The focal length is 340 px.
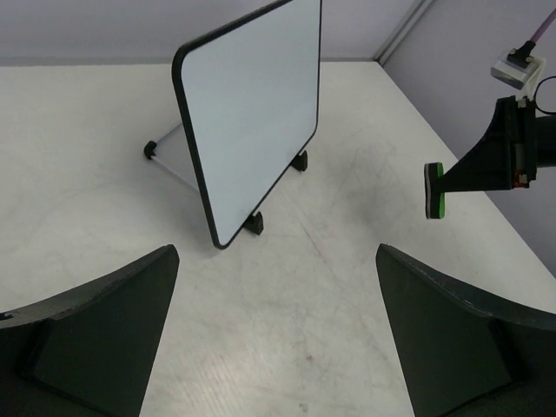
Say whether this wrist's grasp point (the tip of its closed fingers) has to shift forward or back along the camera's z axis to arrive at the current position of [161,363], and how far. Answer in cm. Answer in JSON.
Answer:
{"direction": "forward", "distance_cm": 16.4}

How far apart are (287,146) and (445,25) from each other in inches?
23.28

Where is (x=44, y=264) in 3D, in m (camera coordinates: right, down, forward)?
(-0.219, 0.047, 0.313)

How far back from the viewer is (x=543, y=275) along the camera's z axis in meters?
0.691

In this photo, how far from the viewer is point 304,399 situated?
35.3 centimetres

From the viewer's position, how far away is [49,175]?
357 mm

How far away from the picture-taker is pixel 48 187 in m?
0.350

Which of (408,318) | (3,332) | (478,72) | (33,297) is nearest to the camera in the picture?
(3,332)

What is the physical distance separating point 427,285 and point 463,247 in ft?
1.959

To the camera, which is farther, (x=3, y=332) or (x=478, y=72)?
(x=478, y=72)

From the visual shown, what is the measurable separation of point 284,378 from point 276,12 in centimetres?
37.6

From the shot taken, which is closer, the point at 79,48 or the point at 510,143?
the point at 510,143

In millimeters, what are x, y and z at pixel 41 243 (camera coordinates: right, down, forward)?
(-228, 28, 321)

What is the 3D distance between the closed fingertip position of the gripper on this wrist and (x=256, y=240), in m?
0.281

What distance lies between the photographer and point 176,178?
1.391 feet

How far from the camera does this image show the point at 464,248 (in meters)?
0.615

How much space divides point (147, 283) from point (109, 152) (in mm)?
341

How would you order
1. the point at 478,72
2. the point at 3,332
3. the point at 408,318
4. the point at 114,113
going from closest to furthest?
the point at 3,332 < the point at 408,318 < the point at 114,113 < the point at 478,72

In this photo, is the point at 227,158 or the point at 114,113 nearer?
the point at 227,158

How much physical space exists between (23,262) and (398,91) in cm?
81.6

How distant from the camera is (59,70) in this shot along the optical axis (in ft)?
1.413

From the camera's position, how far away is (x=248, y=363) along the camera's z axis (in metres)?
0.347

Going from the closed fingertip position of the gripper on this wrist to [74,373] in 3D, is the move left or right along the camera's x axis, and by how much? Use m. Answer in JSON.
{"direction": "left", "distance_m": 0.045}

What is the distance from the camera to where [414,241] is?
1.854 feet

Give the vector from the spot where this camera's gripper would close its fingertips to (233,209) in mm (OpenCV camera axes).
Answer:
(-50, -22, 221)

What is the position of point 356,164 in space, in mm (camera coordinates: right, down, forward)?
(134, -87, 601)

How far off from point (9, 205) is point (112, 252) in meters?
0.104
